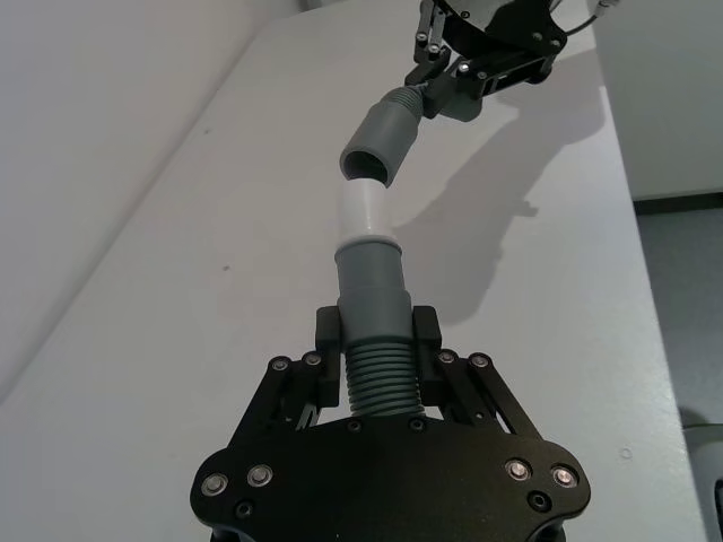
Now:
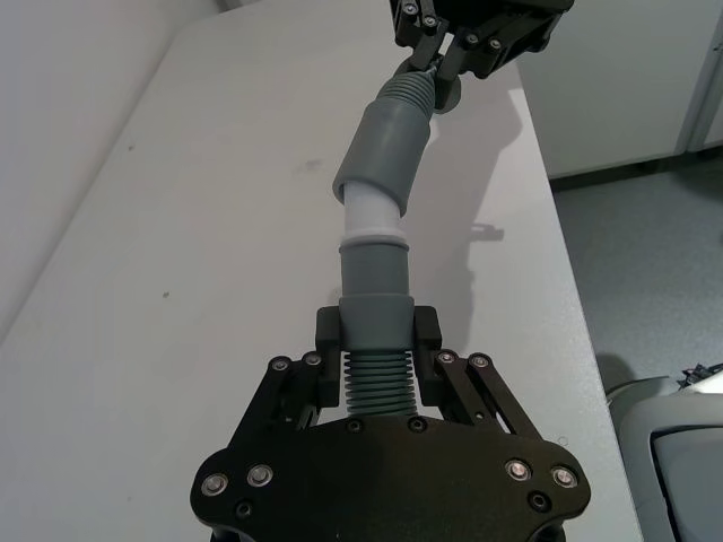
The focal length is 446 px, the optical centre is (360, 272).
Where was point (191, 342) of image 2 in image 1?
[246, 316]
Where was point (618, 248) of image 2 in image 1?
[690, 280]
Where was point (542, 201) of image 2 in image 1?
[619, 206]
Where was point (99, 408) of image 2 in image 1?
[155, 368]
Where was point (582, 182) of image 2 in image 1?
[654, 207]
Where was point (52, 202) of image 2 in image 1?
[131, 177]
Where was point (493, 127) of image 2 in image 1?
[569, 129]
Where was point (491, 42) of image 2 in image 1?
moved
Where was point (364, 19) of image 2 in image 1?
hidden
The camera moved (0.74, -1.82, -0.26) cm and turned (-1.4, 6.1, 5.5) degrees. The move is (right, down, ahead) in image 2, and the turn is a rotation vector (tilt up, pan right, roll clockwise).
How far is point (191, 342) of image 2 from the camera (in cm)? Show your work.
Same point in image 1: (246, 316)
Lens distortion: small
Without the rotation = (246, 316) rotated by (1.4, -6.1, -5.5) degrees = (199, 320)
Parallax in y = 320 - 342 = -22 px
Pixels from centre = 320 - 272 = 48 px
Depth = (focal length · move down - pixels from centre · move ahead) / parallax = (446 · (-1.82) - 48 · (-0.26)) / (-22) = (-811.72 - (-12.48)) / (-22) = -799.24 / (-22) = 36.3 cm
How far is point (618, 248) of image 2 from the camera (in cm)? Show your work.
Same point in image 1: (690, 280)
Lens distortion: small
Without the rotation = (690, 280) rotated by (1.4, -6.1, -5.5) degrees = (621, 242)
Parallax in y = 242 - 248 = -6 px, too small to triangulate
Estimated depth ≈ 121.2 cm
